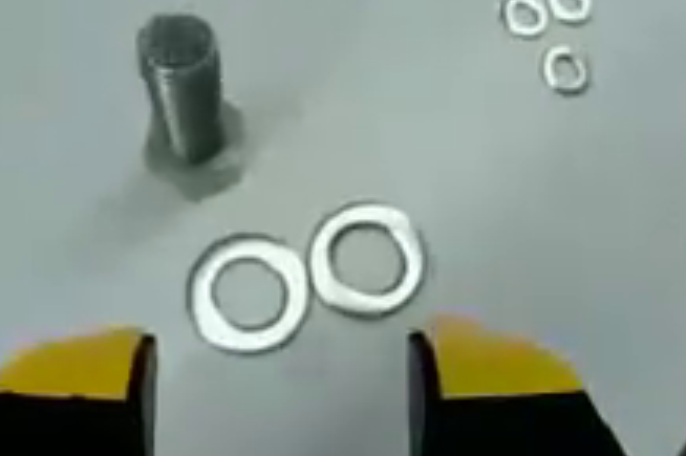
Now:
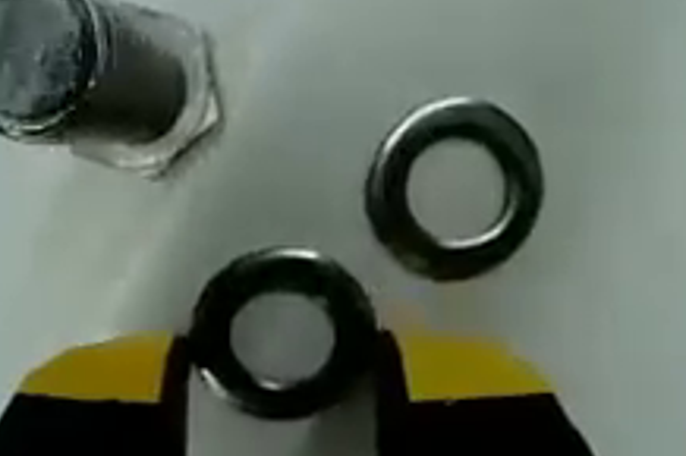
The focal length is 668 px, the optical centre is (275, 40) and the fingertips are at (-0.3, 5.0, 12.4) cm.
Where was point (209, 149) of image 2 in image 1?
[231, 183]
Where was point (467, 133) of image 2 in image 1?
[385, 230]
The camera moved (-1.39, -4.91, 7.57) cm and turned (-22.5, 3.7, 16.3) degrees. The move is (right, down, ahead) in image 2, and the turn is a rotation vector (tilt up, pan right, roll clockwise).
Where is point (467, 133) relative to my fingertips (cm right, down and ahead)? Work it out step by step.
Same point in image 1: (385, 230)
Lens distortion: small
Without the rotation = (385, 230) rotated by (22.5, -3.7, -16.3) degrees = (349, -66)
Shift in y = -66 - 133 = -199 px
Pixels from centre = -66 - 40 = -106 px
Depth = (focal length * move down - pixels from centre * move ahead) / shift = (668 * (-4.91) - (-106) * 7.57) / (-199) = (-3279.88 - (-802.42)) / (-199) = -2477.46 / (-199) = 12.4 cm
Right of the camera = (x - centre x) * depth / focal length = (467 - 275) * 12.4 / 668 = 3.6 cm
Down from the camera = (y - centre y) * depth / focal length = (133 - 40) * 12.4 / 668 = 1.7 cm
From the fingertips = (right, down, depth) - fingertips = (3.6, 1.7, 12.4) - (-0.3, 5.0, 12.4) = (3.9, -3.3, 0.0) cm
If I closed now, would that point be between the fingertips? no
